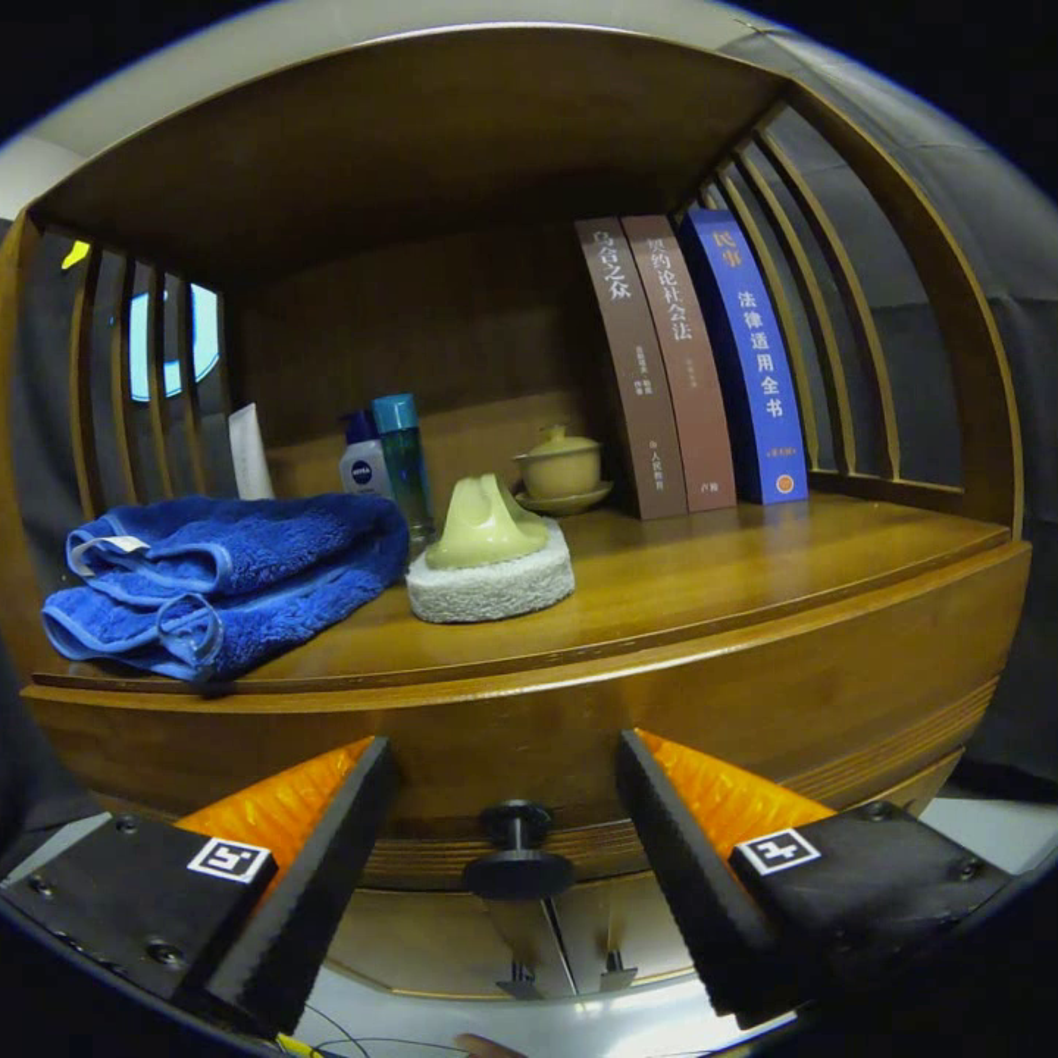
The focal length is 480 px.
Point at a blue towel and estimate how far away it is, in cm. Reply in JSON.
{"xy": [221, 578], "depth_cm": 17.4}
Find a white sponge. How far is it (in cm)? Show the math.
Location: (501, 589)
Edge pixels: (410, 601), (568, 557)
Apparent size = sqrt((568 - 410)**2 + (601 - 557)**2) = 164 px
Real size ~ 6.9 cm
Distance from the camera = focal length * real size / apparent size = 480 * 6.9 / 164 = 20.2 cm
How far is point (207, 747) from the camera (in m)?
0.138
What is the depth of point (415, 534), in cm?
41.3
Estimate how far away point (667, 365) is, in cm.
29.9
